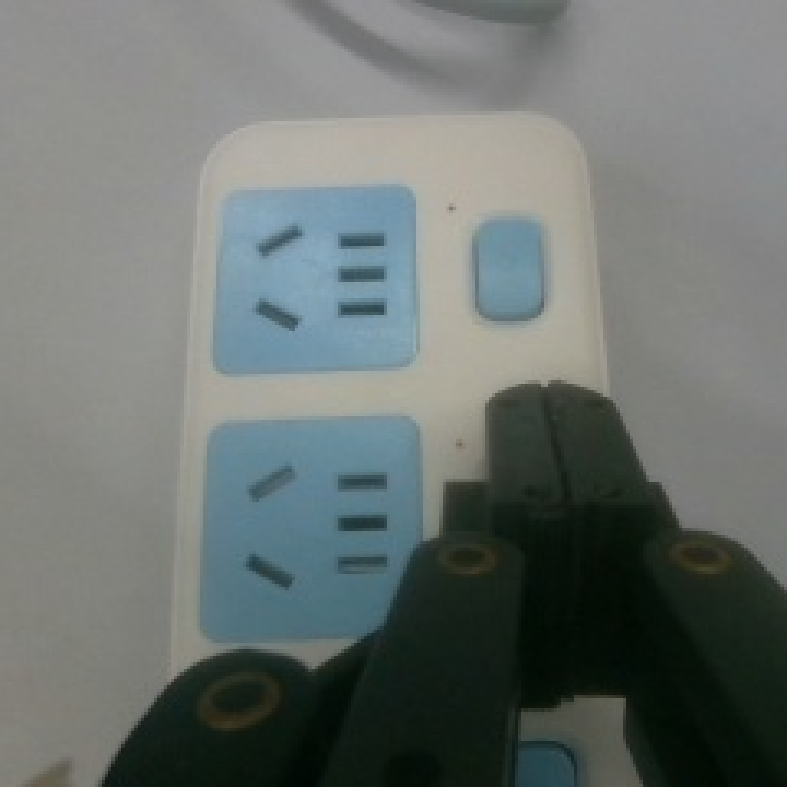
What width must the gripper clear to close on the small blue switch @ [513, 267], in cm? ~1.1 centimetres
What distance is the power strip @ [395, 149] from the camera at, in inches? ~5.1 inches
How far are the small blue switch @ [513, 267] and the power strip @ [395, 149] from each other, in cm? ~3.2 centimetres
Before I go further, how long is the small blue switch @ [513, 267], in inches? ~0.7 inches
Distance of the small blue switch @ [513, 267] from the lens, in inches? ~4.8 inches
